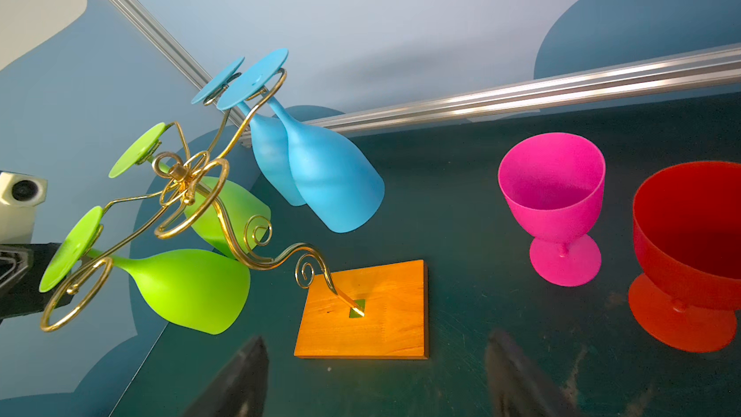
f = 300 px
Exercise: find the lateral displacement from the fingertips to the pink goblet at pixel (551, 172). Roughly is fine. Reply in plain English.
For the pink goblet at pixel (551, 172): 190 mm right.

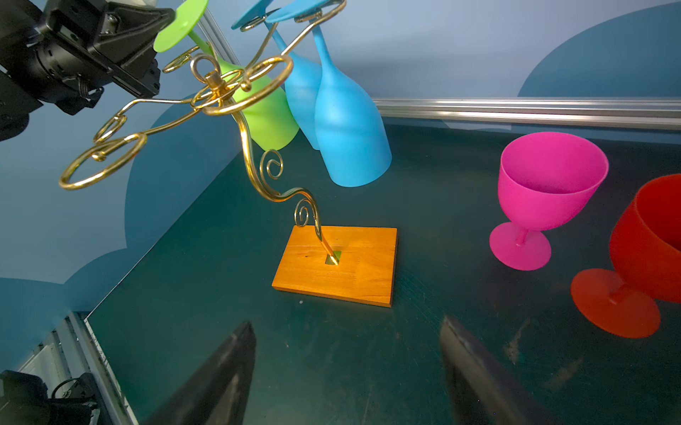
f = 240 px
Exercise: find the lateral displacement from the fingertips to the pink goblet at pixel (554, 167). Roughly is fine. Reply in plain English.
For the pink goblet at pixel (554, 167): 248 mm right.

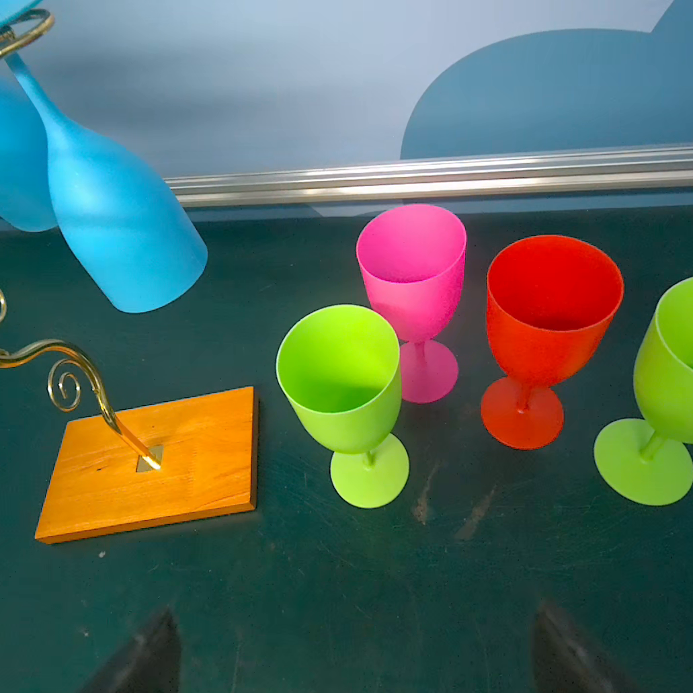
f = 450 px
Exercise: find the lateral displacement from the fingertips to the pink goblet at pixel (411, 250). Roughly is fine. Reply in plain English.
For the pink goblet at pixel (411, 250): 61 mm right.

